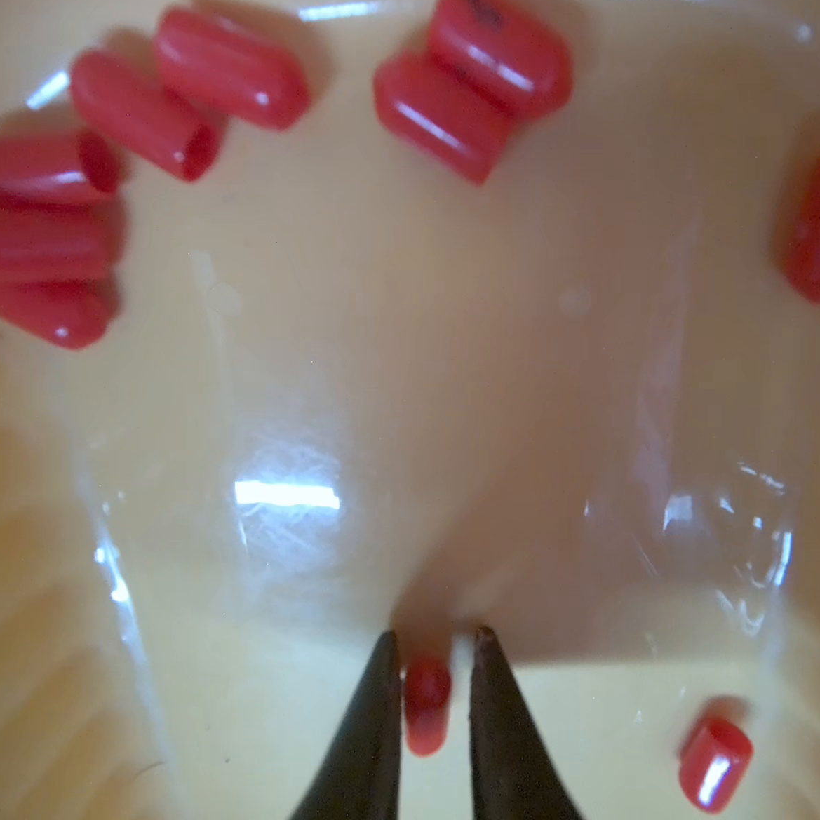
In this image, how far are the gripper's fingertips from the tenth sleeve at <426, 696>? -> The distance from the fingertips to the tenth sleeve at <426, 696> is 0.8 cm.
